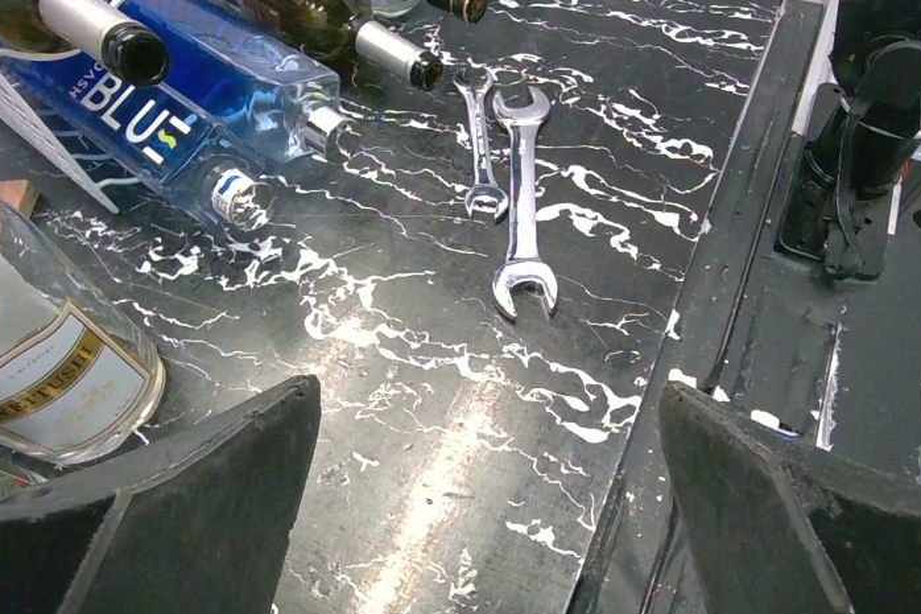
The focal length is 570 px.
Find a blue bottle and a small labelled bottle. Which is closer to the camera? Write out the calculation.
Blue bottle: pixel (147, 126), depth ≈ 35.8 cm
Small labelled bottle: pixel (53, 362), depth ≈ 25.9 cm
Depths: 25.9 < 35.8
Answer: small labelled bottle
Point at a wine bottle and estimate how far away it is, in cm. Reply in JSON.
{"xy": [330, 27], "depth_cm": 45.2}
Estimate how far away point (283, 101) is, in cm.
38.2
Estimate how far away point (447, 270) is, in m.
0.393
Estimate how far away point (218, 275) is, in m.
0.389
